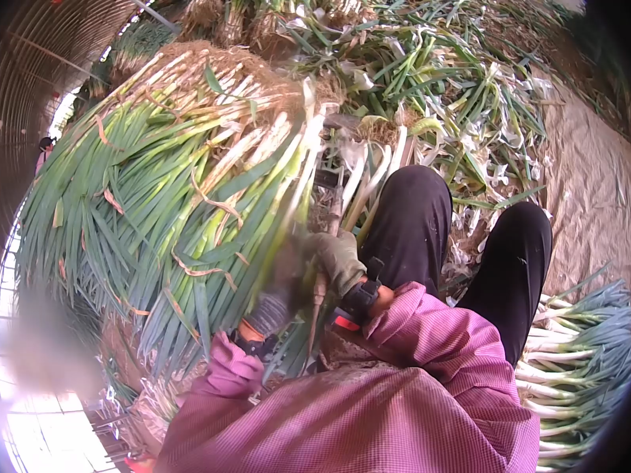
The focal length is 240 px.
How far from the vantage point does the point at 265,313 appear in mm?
403

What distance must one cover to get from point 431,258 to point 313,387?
0.872 ft

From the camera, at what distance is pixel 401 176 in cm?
36.5

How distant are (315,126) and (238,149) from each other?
0.623ft

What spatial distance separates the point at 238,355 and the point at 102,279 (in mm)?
518

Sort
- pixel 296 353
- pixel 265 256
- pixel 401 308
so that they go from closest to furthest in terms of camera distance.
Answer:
pixel 401 308
pixel 296 353
pixel 265 256

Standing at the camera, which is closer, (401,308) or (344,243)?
(401,308)

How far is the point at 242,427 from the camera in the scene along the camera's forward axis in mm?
194

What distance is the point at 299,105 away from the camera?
1.631 ft

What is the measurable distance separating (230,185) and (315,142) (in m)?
0.225

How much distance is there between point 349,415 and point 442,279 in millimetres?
655

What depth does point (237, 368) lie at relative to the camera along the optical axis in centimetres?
34.3

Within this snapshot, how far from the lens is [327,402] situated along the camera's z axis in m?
0.238

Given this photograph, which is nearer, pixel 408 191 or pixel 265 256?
pixel 408 191

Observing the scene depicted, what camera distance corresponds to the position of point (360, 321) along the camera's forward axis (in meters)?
0.346

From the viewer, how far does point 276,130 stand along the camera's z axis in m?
0.516

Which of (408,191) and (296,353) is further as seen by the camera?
(296,353)

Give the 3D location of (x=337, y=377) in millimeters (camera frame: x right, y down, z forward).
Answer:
(34, 195, 294)

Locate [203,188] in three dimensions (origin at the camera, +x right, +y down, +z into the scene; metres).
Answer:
(-0.263, -0.113, 0.522)

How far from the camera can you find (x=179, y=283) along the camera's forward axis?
499mm

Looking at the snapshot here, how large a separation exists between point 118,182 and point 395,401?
0.763m

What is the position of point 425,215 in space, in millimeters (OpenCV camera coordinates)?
(175, -32, 353)

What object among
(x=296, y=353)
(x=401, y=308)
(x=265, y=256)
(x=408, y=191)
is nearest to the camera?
(x=401, y=308)
